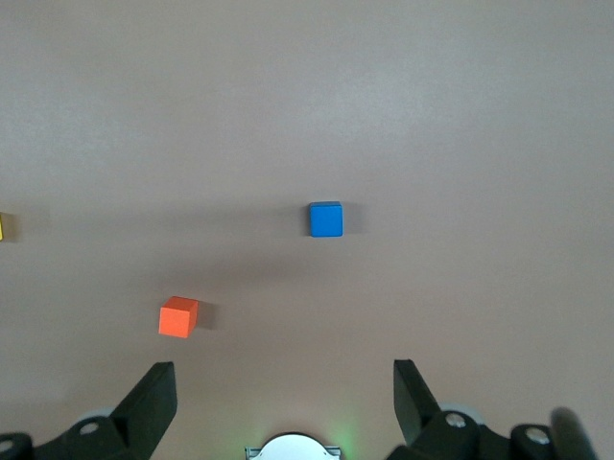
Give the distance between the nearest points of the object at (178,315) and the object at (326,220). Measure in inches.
9

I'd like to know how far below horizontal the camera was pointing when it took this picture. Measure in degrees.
78

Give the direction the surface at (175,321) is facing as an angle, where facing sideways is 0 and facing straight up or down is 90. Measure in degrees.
85

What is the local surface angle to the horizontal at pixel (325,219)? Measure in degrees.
7

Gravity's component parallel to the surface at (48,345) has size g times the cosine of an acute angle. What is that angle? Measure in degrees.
90

